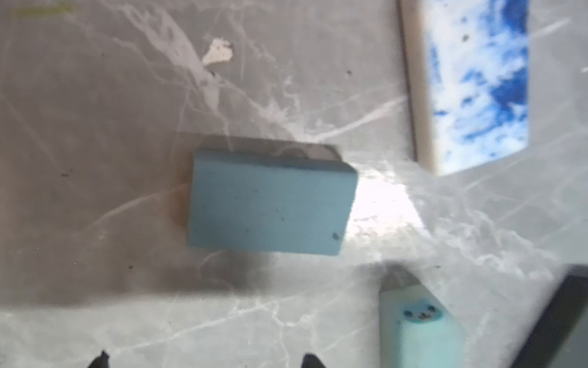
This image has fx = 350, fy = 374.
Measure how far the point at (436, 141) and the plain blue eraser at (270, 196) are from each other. Roughly 4.4 cm.
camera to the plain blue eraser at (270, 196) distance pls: About 9.3 cm from the camera.
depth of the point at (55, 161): The depth is 8.2 cm.
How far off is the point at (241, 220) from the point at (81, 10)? Roughly 6.3 cm in a straight line.
